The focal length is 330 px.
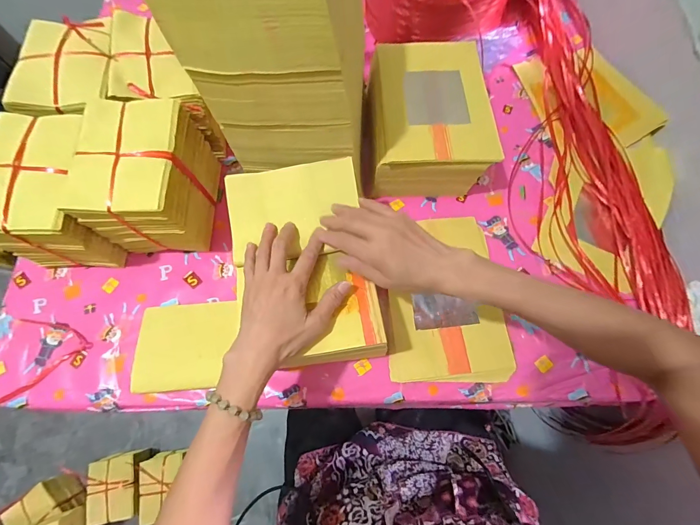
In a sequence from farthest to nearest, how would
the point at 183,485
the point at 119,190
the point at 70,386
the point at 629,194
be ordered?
the point at 629,194 → the point at 70,386 → the point at 119,190 → the point at 183,485

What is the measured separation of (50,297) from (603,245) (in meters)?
0.84

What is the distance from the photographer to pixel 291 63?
1.079 ft

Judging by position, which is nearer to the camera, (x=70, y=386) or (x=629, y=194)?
(x=70, y=386)

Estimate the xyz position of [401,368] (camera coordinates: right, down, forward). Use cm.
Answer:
(7.0, 14.4, 45.1)

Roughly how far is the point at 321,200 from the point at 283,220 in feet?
0.18

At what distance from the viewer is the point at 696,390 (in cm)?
25.6

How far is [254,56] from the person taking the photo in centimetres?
32.5

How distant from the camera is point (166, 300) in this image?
487mm

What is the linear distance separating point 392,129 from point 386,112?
0.03 meters

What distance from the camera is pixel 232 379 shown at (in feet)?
1.02

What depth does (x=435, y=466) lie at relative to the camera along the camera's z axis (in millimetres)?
517

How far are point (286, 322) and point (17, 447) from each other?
1354mm

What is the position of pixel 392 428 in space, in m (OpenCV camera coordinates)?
(0.077, 0.299, 0.600)

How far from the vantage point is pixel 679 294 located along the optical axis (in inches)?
17.71

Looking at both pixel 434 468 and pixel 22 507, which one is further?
pixel 22 507

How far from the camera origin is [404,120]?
0.49m

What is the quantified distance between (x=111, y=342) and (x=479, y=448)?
589mm

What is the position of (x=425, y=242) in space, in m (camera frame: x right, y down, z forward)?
(0.077, -0.021, 0.342)

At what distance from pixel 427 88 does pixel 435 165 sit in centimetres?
12.9

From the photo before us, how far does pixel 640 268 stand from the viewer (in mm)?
475

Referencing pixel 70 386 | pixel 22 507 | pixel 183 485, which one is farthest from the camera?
pixel 22 507

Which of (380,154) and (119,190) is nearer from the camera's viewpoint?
(119,190)
